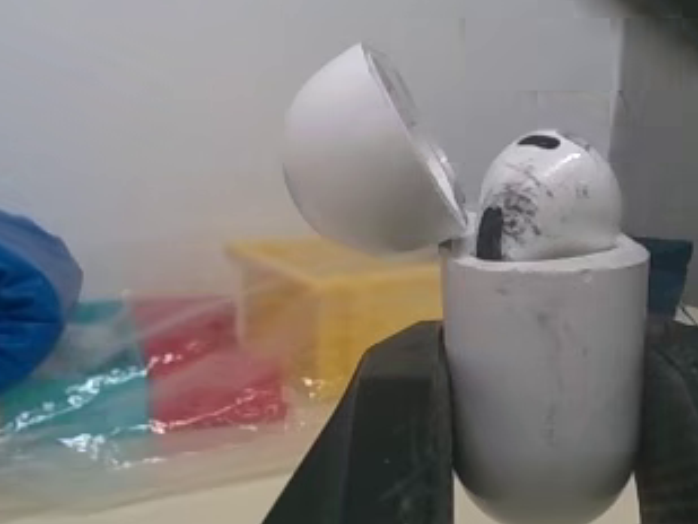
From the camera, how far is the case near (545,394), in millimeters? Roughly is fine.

79 mm

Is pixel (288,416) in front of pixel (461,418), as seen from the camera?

nope

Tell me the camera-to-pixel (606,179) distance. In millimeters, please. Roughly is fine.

84 mm

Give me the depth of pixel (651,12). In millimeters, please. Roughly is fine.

98 mm

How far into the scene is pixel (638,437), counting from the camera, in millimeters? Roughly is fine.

83 mm

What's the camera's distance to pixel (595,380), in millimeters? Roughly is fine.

79 mm

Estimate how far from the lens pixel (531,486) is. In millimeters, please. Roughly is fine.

81 mm

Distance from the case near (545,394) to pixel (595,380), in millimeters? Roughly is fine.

5 mm

